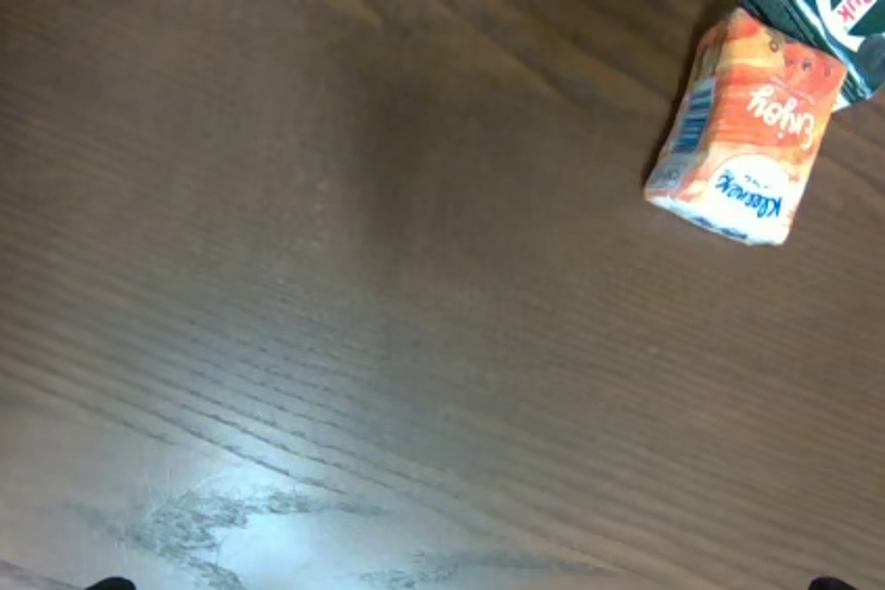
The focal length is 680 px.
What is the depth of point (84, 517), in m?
0.265
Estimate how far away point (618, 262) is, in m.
0.284
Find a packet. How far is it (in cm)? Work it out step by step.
Position in the image: (731, 176)
Opposite edges: (682, 103), (815, 153)
Apparent size = √((815 − 682)² + (153 − 103)²) = 142 px
Actual size ≈ 5.3 cm
Depth = focal length × actual size ÷ apparent size = 680 × 5.3 ÷ 142 = 25.4 cm
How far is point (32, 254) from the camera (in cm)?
24.9
